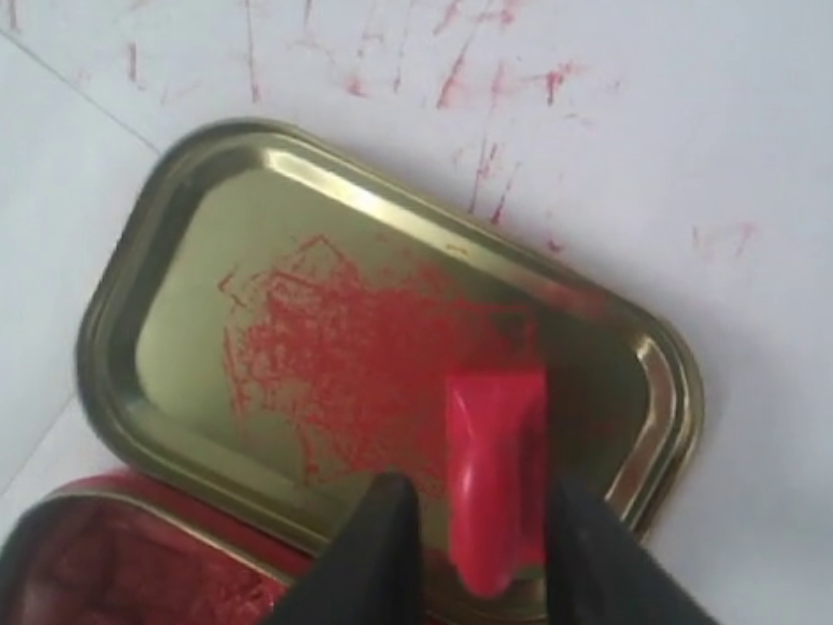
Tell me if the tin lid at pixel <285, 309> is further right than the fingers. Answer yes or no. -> No.
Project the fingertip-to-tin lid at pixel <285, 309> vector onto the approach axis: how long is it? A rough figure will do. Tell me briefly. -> About 0.09 metres along the axis.
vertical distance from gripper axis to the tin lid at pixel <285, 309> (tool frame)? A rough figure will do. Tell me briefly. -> I'd say 0.01 metres up.
